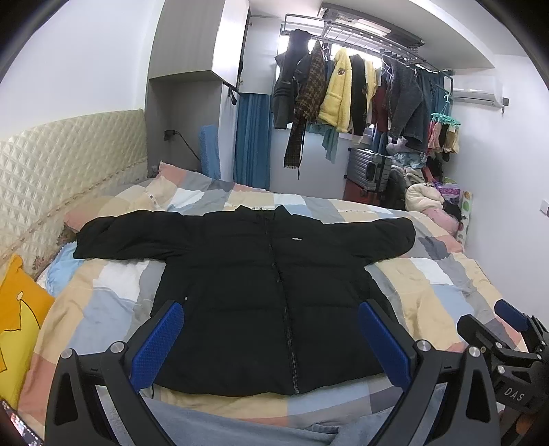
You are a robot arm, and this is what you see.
point [321, 308] camera range ... 43 cm
the black puffer jacket at [261, 274] camera range ... 53 cm
spatial distance the black puffer jacket at [261, 274] to the bed at [429, 292] ... 58 cm
true distance point [211, 65] to the suitcase at [371, 172] ... 176 cm
the bed at [429, 292] z distance from camera ... 56 cm
estimated 3D distance, point [321, 308] to point [102, 145] ... 118 cm
